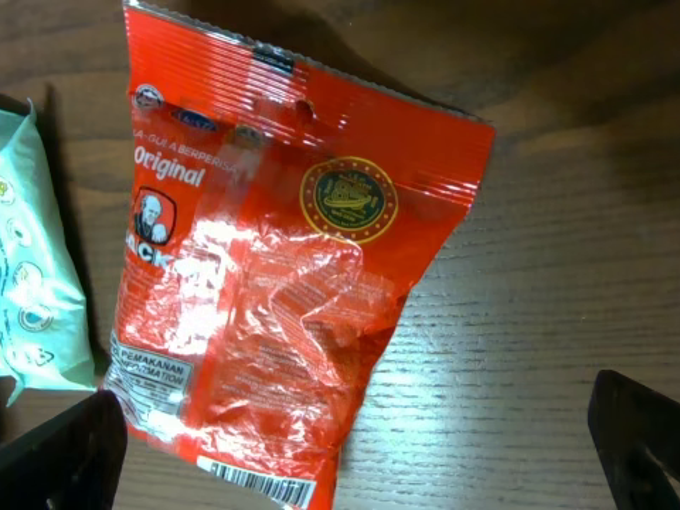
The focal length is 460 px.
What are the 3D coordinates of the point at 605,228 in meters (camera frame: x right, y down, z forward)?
(0.083, -0.008, 0.141)

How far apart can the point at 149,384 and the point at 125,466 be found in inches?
4.20

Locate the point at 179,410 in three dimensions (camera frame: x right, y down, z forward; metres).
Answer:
(-0.055, 0.053, 0.158)

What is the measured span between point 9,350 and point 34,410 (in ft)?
0.197

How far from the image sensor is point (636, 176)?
13.4 cm

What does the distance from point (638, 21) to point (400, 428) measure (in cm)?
15.6

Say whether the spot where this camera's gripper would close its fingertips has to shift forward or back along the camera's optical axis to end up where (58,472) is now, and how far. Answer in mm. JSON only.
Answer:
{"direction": "back", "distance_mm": 19}

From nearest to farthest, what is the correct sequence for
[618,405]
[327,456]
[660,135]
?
[618,405], [660,135], [327,456]

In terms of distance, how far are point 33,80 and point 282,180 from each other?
121mm

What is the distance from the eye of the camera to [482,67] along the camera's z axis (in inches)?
5.37

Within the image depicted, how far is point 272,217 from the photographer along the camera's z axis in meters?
0.134

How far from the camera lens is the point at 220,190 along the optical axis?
13.5cm

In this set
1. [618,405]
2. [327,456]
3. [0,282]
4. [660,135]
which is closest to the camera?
[618,405]

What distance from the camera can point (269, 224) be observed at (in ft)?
0.440

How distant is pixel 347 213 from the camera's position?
5.29 inches

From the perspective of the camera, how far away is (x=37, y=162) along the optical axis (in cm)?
17.5

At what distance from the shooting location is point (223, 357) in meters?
0.153

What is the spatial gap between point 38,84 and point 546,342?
212 millimetres

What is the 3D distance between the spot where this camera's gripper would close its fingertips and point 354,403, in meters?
0.069

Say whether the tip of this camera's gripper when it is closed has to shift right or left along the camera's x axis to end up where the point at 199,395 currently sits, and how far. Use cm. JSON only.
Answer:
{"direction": "left", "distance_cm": 4.9}

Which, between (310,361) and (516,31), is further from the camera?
(310,361)

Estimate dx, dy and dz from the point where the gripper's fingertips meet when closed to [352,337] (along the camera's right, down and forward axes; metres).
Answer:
(0.003, -0.007, 0.056)

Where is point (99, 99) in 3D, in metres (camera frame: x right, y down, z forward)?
(-0.091, -0.059, 0.174)

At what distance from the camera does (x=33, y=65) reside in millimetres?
177

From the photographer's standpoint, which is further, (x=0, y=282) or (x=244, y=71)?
(x=0, y=282)

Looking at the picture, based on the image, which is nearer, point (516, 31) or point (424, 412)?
point (516, 31)

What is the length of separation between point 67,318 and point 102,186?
6.0 centimetres
